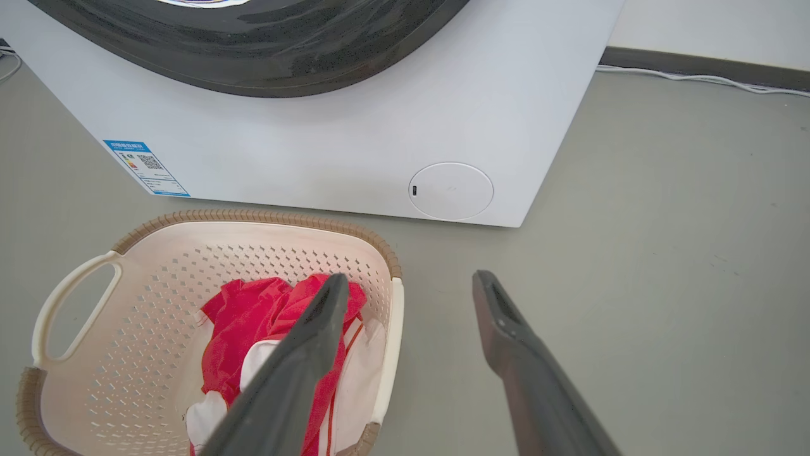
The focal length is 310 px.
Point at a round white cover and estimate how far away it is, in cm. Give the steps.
Location: (450, 192)
Edge pixels: (408, 187), (493, 196)
Size in the image = √((493 - 408)² + (196 - 187)²) = 85 px
Real size ≈ 10.7 cm
Depth = focal length × real size / size in the image = 310 × 10.7 / 85 = 39.0 cm
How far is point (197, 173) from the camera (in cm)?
42.4
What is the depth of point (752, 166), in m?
0.571
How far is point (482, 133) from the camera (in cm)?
31.8
